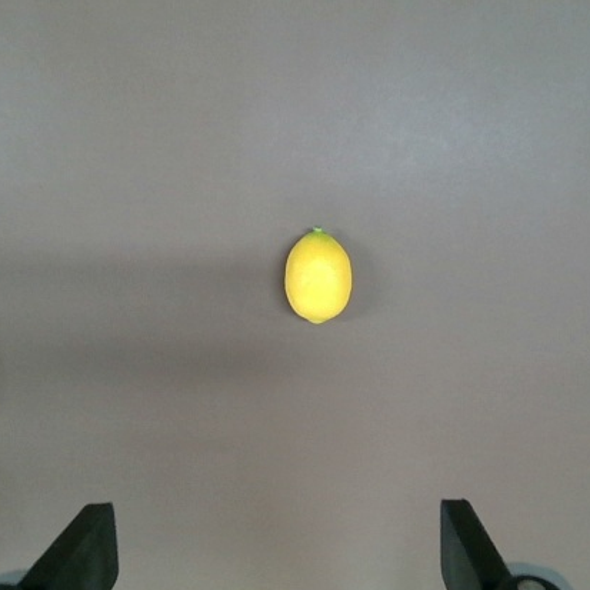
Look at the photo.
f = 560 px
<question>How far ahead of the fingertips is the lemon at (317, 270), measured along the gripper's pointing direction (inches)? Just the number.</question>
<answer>13.4</answer>
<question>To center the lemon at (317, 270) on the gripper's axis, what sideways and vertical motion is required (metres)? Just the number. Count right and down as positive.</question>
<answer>+0.015, -0.054</answer>
